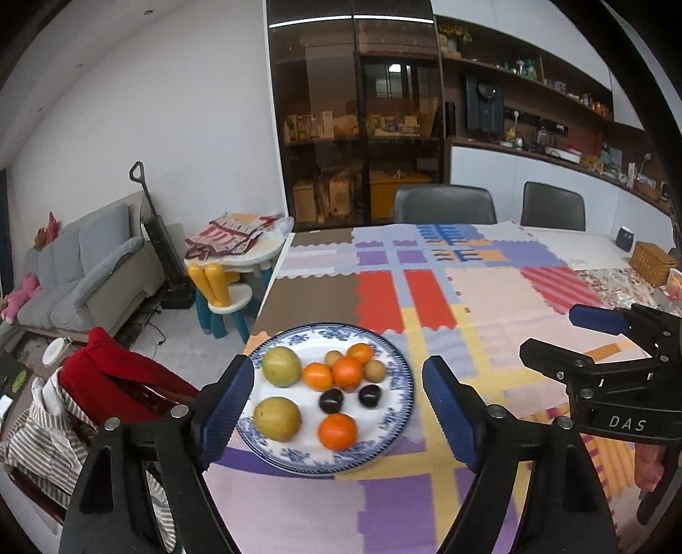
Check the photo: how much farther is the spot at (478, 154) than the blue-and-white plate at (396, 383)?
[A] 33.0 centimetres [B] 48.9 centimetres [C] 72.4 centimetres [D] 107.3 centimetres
C

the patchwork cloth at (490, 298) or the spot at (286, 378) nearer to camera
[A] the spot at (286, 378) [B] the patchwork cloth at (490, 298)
A

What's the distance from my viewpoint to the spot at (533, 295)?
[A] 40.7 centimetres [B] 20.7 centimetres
A

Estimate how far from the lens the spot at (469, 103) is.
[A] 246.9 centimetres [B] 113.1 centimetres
B

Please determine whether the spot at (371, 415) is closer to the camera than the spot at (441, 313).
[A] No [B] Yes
B

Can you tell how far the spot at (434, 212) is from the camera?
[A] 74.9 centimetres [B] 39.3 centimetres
A

